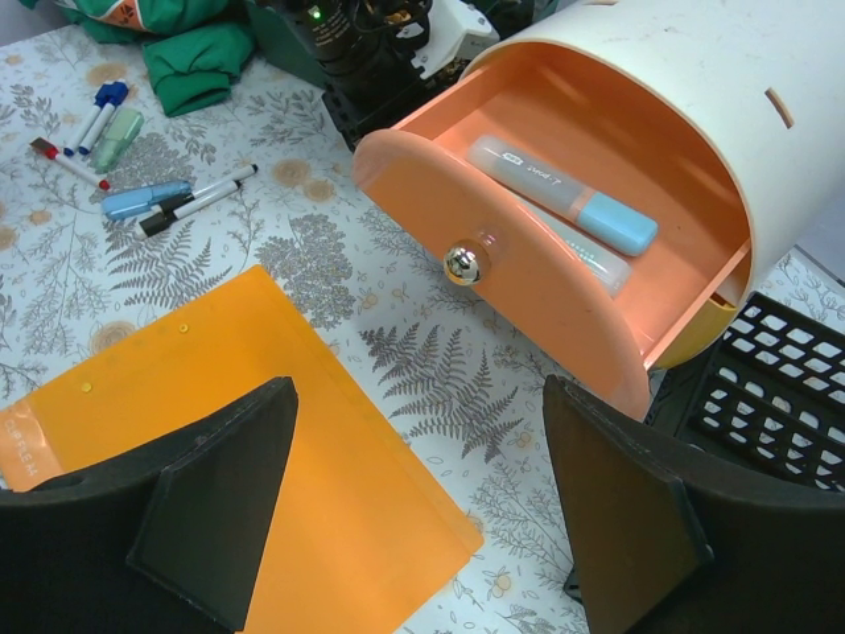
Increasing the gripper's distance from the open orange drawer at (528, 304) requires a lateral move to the left.
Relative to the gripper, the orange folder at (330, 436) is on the left.
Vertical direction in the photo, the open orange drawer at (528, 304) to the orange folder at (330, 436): down.
